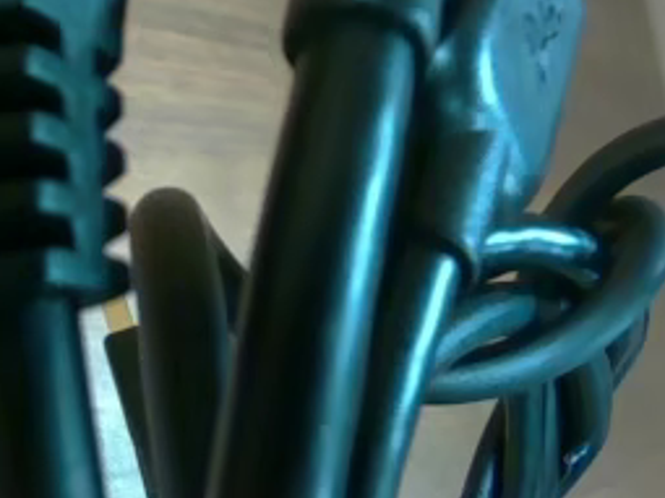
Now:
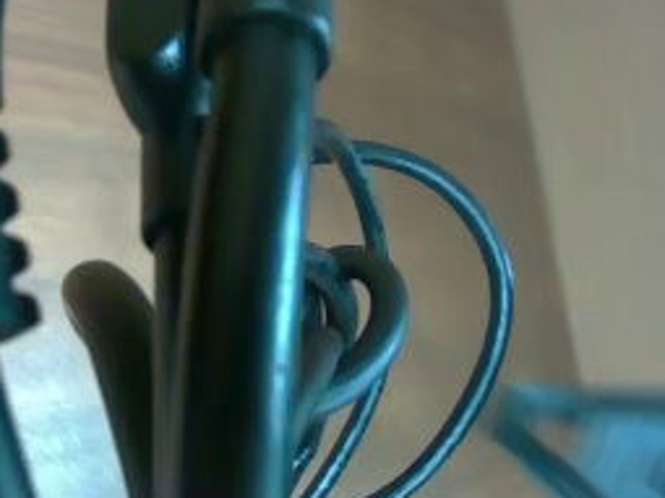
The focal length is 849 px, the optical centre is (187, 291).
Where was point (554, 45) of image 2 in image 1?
out of view
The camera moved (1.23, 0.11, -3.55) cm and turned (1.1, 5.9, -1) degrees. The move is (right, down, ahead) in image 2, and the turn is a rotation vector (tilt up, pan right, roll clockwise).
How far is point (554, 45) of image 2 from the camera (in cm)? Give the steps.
Match in image 1: out of view, so can't triangulate
Depth ~ 80.2 cm
